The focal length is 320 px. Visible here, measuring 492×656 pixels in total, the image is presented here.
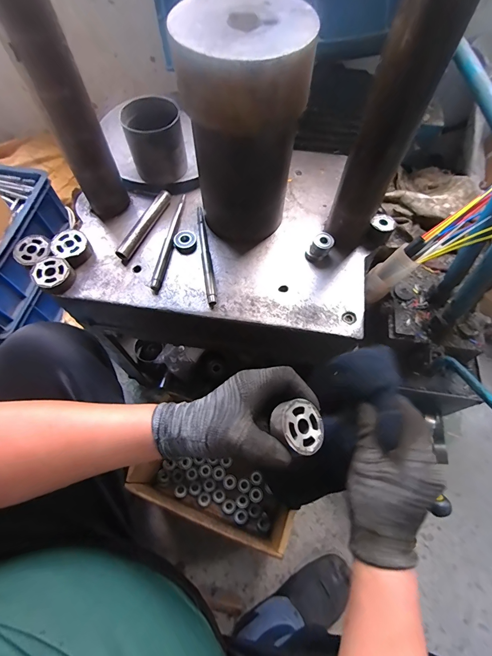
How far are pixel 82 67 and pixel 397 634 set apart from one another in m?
1.250

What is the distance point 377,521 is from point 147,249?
0.459m

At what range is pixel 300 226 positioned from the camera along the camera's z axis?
522 mm

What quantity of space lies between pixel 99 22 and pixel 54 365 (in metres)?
0.839

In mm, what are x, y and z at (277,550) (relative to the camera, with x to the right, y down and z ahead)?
(53, 367, 529)

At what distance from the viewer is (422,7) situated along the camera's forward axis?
25.8 cm

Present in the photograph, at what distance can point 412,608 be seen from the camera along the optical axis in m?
0.278

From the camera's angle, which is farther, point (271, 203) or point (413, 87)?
point (271, 203)

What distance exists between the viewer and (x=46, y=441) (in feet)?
0.981

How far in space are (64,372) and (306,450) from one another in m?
0.281

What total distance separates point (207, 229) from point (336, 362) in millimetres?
301

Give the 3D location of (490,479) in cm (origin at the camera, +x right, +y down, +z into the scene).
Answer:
(56.8, 35.3, 74.2)

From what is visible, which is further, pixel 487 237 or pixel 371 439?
pixel 487 237

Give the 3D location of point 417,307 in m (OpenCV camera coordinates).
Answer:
(0.296, -0.036, 0.551)

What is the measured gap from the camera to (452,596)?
0.647 metres

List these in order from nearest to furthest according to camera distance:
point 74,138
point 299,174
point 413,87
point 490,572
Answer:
1. point 413,87
2. point 74,138
3. point 299,174
4. point 490,572

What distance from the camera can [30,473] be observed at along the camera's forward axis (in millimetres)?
306

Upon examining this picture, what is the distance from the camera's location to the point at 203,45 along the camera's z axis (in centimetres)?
28.7

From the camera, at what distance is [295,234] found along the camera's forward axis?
51.7 centimetres

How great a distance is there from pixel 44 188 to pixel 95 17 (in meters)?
0.398

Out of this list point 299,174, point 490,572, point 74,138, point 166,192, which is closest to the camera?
point 74,138

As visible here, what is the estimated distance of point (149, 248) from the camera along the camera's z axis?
19.96 inches

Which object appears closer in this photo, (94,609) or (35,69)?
(94,609)
